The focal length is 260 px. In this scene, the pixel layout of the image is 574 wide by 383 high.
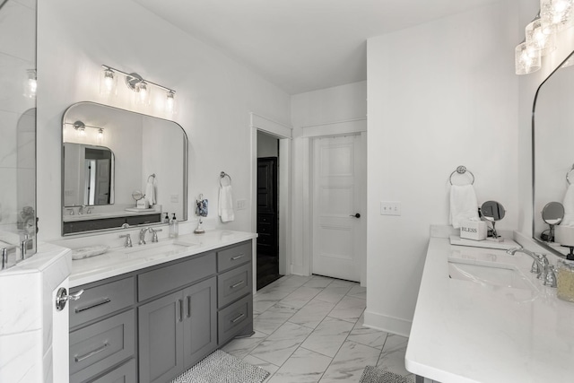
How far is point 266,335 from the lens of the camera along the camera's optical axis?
2299mm

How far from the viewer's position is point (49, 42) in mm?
1521

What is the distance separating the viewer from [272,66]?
3.05m

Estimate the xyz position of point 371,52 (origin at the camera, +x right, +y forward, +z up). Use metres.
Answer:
(0.79, 2.44, 1.30)

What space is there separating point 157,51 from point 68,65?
69cm

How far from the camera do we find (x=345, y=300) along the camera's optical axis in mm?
3053

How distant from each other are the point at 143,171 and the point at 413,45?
2.51 m

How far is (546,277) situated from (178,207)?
92.9 inches

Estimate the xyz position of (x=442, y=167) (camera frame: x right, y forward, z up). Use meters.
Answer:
(1.30, 2.18, 0.20)

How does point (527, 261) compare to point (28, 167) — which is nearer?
point (28, 167)

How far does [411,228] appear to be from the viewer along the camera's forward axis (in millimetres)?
2289

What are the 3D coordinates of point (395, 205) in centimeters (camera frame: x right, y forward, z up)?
(97, 235, -13)

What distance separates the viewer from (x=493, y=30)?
201 centimetres

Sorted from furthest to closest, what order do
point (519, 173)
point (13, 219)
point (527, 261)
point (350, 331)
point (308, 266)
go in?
point (308, 266), point (350, 331), point (519, 173), point (527, 261), point (13, 219)

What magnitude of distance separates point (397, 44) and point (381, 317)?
2480mm

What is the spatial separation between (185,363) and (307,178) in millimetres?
2693

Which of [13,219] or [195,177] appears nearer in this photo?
[13,219]

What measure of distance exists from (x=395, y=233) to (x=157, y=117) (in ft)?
7.45

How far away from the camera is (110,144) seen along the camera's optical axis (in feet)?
6.04

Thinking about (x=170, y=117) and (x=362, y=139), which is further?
(x=362, y=139)

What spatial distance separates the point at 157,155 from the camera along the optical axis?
213cm

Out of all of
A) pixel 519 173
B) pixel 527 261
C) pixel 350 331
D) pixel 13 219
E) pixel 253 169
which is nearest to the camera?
pixel 13 219

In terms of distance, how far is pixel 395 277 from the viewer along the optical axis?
2355 mm
